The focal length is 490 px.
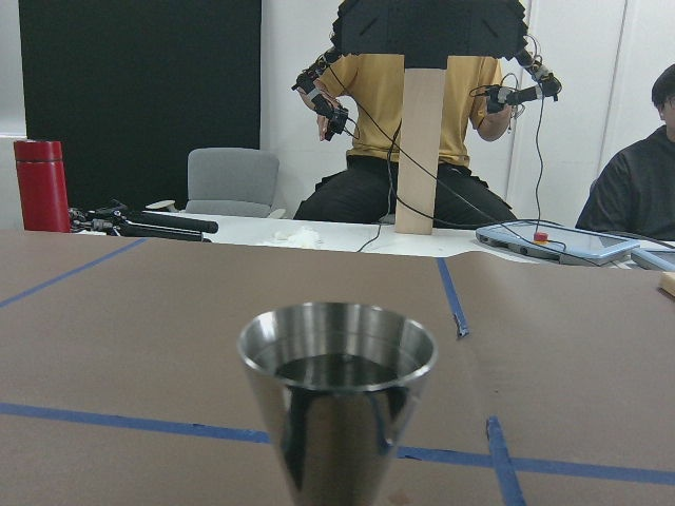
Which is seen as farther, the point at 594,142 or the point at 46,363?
the point at 594,142

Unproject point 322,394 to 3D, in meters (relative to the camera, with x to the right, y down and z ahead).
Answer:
(-0.003, 0.028, 0.098)

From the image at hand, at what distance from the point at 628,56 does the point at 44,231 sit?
250.1 centimetres

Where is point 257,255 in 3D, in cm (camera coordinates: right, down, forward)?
(-10.2, 0.0, 62.2)

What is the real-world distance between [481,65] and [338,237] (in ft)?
2.68

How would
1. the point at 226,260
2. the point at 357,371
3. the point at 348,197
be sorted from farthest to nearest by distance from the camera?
1. the point at 348,197
2. the point at 226,260
3. the point at 357,371

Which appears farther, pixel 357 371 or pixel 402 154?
pixel 402 154

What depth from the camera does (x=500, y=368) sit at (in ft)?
1.16

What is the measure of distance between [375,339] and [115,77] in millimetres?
2604

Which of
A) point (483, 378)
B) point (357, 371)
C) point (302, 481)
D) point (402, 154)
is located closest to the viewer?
point (302, 481)

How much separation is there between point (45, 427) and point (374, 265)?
39.5 centimetres

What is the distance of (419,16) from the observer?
110.9 cm

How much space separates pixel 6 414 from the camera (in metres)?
0.28

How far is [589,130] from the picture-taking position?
2363 millimetres

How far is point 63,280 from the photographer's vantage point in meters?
0.51

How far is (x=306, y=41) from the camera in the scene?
2.34m

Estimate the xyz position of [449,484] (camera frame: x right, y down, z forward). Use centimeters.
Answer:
(5.4, 11.2, 23.9)

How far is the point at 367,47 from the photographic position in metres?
1.15

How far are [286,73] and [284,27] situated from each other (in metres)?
0.20

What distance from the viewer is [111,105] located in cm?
237.2

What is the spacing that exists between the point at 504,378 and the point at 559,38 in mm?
2390

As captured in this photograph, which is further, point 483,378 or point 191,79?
point 191,79

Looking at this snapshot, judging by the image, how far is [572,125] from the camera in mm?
2364
